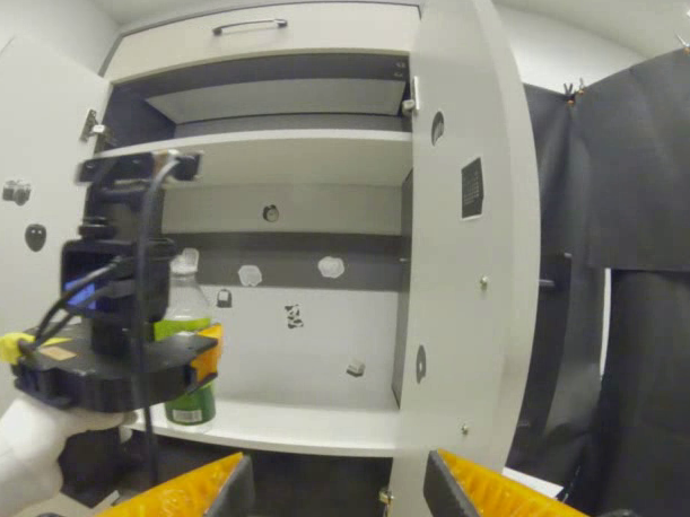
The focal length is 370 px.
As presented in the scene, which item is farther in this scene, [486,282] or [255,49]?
[255,49]

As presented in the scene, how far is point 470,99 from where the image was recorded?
221 mm

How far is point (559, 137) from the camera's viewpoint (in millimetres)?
974

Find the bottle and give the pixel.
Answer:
(185, 309)

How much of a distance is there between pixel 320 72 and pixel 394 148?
0.199 m

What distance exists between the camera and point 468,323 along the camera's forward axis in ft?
0.710

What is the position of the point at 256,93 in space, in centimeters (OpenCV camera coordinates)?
(-15.4, -35.3, 59.0)

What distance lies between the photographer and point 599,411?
2.606ft

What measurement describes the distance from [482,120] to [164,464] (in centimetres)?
79.2

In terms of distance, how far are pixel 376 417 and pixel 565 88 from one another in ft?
4.364

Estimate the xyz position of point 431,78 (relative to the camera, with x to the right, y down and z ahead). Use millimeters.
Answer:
(90, -218, 329)

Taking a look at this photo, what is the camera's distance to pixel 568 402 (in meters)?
0.911

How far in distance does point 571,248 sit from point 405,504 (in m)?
0.968

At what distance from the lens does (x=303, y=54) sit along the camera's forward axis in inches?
17.82

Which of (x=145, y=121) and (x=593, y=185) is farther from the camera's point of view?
(x=593, y=185)

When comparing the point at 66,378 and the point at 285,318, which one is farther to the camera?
the point at 285,318

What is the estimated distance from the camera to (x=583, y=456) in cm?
80.7

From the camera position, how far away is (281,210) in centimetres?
71.5
